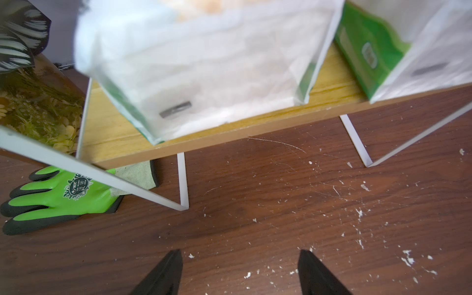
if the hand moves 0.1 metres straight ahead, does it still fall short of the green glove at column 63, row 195 Yes
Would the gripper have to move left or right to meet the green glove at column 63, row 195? Left
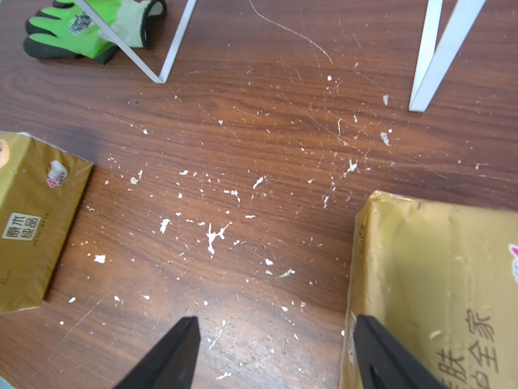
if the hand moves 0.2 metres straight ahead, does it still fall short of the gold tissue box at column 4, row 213 No
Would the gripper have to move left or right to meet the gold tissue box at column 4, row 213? Left
